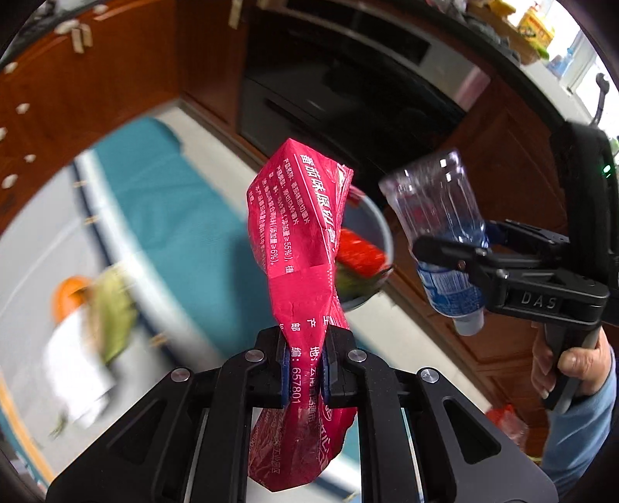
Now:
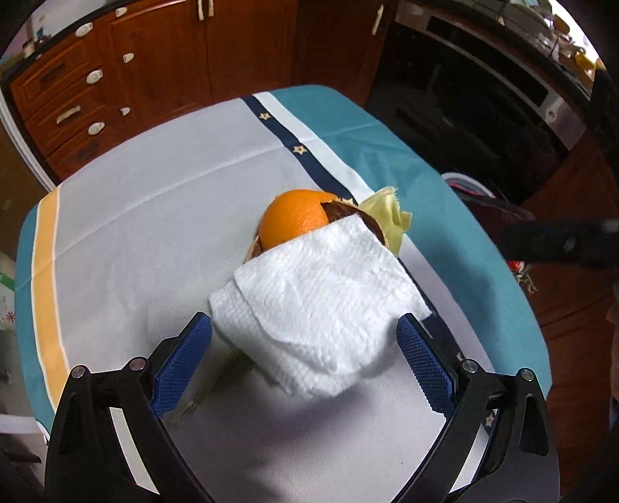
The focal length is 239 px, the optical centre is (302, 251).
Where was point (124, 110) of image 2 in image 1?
[29, 158]
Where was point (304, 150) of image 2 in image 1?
[95, 219]
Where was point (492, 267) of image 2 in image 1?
hidden
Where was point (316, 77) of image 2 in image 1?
[197, 79]
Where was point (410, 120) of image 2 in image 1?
[279, 109]
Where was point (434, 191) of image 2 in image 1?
[209, 226]
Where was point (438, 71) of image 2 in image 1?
[297, 51]
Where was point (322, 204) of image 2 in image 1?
[75, 293]
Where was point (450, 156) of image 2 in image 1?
[323, 140]
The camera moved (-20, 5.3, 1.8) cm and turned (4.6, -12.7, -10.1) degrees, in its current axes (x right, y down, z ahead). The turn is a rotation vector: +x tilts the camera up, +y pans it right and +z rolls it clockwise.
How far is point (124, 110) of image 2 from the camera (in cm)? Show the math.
In image 1: (29, 158)
Lens distortion: too large to triangulate
Depth ~ 63.5 cm
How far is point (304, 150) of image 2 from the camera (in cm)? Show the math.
In image 1: (95, 219)
Lens distortion: too large to triangulate
Depth ~ 25.4 cm
